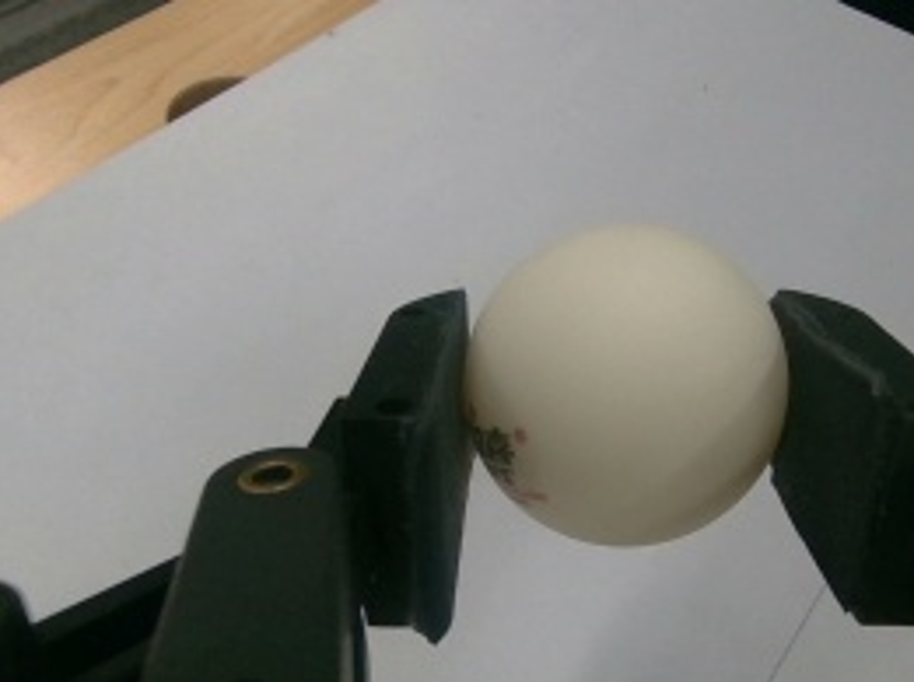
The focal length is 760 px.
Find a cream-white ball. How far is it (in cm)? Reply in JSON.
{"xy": [628, 379], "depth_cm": 9.6}
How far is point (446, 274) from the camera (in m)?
0.276
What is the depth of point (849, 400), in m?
0.090
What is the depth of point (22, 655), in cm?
6.2
